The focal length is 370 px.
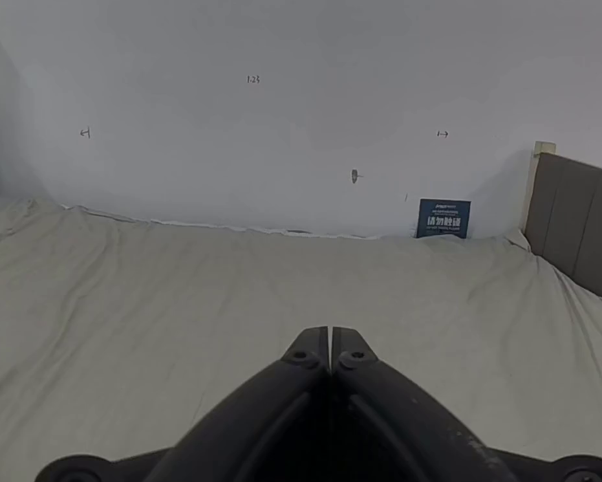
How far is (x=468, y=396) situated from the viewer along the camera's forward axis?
48.0 centimetres

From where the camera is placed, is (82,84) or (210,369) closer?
(210,369)

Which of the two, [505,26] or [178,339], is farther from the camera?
[505,26]

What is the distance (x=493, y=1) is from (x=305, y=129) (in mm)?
757

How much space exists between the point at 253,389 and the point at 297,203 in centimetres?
111.0

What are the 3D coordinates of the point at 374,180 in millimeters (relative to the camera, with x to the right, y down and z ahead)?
(231, -190, 1135)

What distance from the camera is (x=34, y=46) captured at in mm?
1063

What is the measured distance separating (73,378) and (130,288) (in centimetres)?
28.4

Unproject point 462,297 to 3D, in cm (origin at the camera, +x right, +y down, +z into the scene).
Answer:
(34.6, 13.2, 74.7)

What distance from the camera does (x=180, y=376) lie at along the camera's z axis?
1.707ft

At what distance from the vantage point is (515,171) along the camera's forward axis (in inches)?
42.53

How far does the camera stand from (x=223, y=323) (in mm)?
657

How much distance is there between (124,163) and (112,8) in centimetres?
55.3

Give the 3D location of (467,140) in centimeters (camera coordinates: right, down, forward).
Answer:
(53.3, -31.0, 106.2)

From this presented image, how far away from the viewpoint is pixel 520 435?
15.68 inches

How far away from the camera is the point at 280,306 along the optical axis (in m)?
0.725

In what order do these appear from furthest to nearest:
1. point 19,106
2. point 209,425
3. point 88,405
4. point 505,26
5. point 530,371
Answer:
point 19,106 → point 505,26 → point 530,371 → point 88,405 → point 209,425

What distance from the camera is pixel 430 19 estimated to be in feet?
3.062

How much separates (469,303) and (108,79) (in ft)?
4.227

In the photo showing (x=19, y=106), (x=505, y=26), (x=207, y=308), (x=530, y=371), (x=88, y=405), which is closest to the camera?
(x=88, y=405)

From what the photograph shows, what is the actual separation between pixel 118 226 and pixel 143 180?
22.5 cm

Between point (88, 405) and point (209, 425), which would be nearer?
point (209, 425)

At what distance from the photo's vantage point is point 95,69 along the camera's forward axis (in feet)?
3.537
